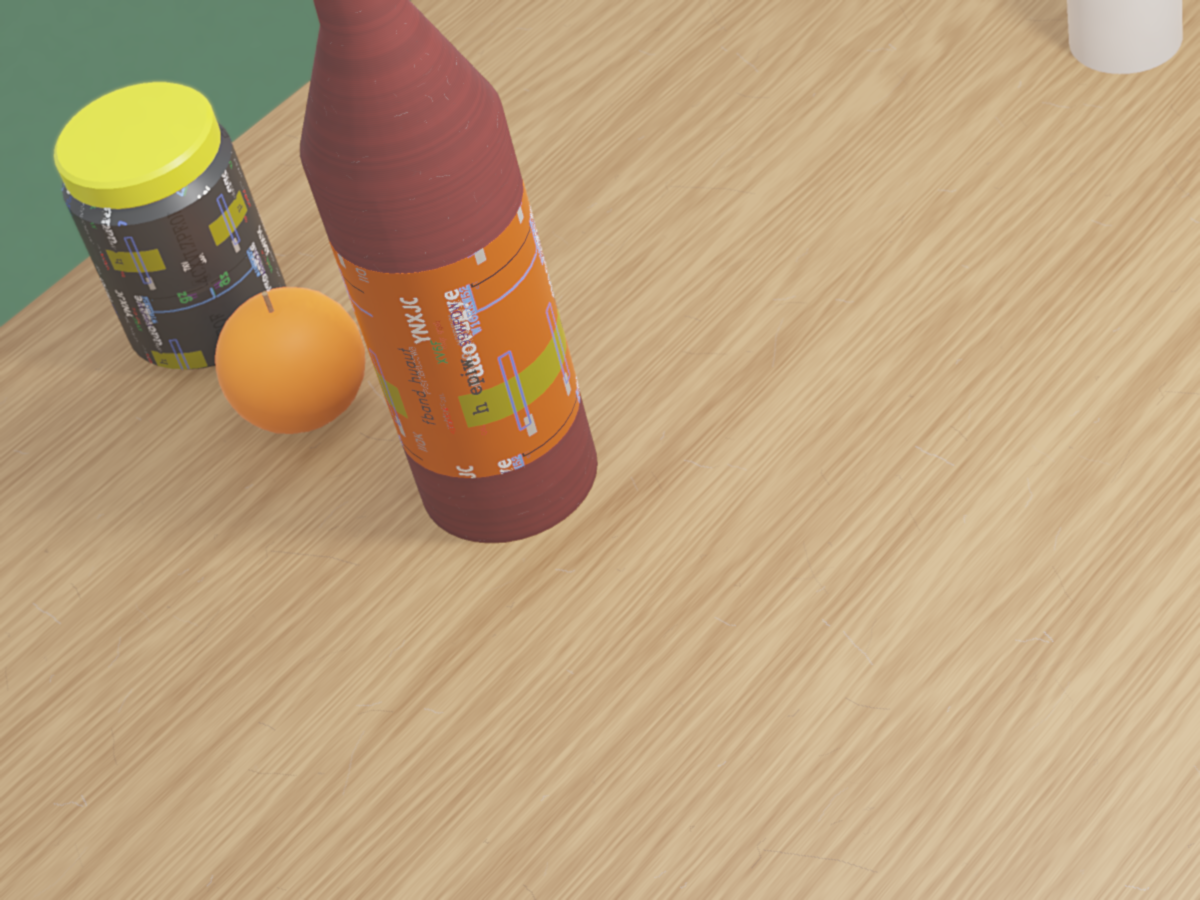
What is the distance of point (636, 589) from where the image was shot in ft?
3.01

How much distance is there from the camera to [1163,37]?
1.07m

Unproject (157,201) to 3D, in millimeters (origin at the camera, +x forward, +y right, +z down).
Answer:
(986, -188, -106)

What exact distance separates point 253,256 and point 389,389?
161 millimetres

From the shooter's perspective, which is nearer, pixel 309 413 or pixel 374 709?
pixel 374 709

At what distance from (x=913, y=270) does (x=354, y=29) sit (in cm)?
32.0

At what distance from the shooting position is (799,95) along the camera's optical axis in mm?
1112

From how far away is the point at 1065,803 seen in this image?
2.662 ft

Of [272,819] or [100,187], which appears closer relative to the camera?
[272,819]

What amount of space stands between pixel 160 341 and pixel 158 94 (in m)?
0.11

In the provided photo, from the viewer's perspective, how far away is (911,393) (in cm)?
96.2

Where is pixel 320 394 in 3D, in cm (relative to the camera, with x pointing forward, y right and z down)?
(98.0, -11.8, -2.3)

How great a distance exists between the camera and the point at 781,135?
1094mm

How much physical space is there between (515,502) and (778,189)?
22.8 centimetres

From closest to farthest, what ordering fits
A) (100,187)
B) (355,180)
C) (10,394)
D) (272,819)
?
1. (355,180)
2. (272,819)
3. (100,187)
4. (10,394)

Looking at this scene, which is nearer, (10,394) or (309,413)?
(309,413)

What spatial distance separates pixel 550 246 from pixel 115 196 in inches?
8.01

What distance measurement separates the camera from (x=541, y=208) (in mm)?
1089

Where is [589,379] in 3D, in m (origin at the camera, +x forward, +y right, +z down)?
(1.003, -0.005, -0.031)

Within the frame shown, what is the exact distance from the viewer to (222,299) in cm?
102.6

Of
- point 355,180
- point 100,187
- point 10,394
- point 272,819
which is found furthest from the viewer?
point 10,394

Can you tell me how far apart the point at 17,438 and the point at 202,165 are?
159 millimetres

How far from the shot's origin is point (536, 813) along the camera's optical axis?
33.49 inches
